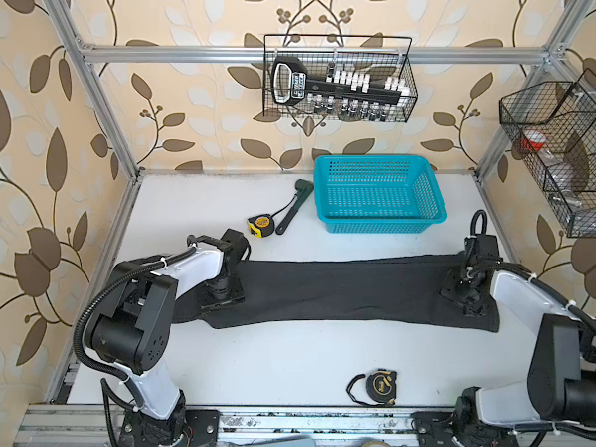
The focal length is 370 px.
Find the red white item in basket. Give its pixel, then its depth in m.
(535, 143), 0.824 m
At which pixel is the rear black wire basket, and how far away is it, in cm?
(311, 76), 85.8 cm
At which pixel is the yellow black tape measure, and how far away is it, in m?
(261, 226), 1.058 m
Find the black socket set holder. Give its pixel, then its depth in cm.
(329, 92), 87.2 cm
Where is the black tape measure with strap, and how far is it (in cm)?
(382, 386), 78.5 cm
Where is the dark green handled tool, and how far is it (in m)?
(303, 187), 1.167 m
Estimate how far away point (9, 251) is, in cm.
72.8
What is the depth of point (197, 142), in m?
1.184
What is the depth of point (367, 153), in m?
1.219
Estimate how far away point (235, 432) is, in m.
0.763
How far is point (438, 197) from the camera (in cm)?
103.8
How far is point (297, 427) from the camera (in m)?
0.766
